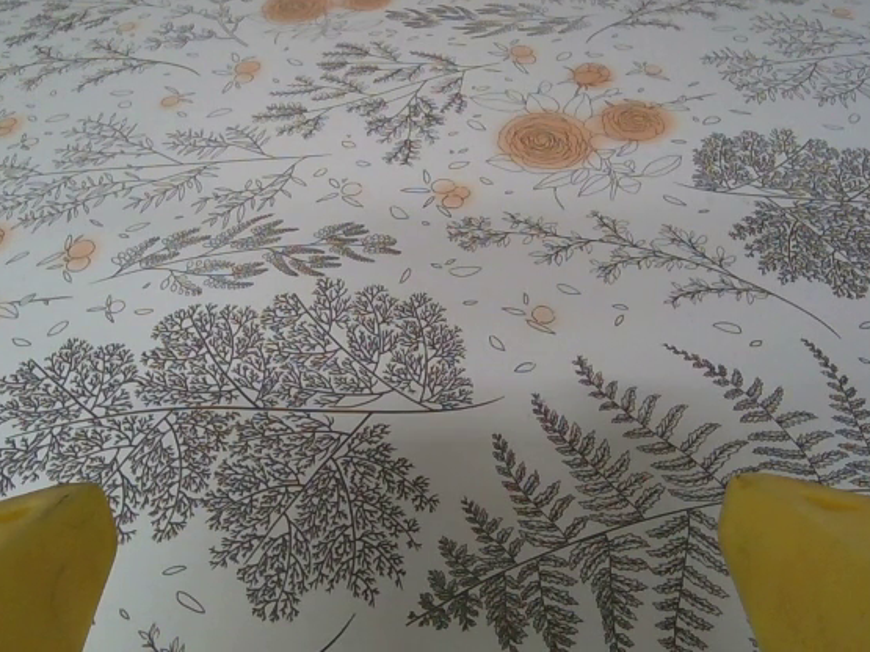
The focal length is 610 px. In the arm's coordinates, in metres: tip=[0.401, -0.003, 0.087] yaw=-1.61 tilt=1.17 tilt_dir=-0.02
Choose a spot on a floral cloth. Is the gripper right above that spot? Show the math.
Floral cloth: at (413, 290)
Spot straight below the gripper: (431, 623)
Offset right in the picture ≈ -0.003 m
Offset up in the picture ≈ 0.103 m
Picture right, in the arm's axes = (cos(yaw), sin(yaw)) = (cos(-1.61), sin(-1.61)) = (-0.039, -0.999)
Picture up, in the arm's axes = (-sin(yaw), cos(yaw)) = (0.999, -0.039)
Move = offset right × picture right + offset up × picture up = -0.003 × (-0.039, -0.999) + 0.103 × (0.999, -0.039) = (0.103, -0.001) m
Goal = tip + move = (0.401, -0.003) + (0.103, -0.001) = (0.504, -0.004) m
Length of the move = √(0.103² + (-0.001)²) = 0.103 m
Lined up (within 0.02 m)? 0.103 ≥ 0.02, so no
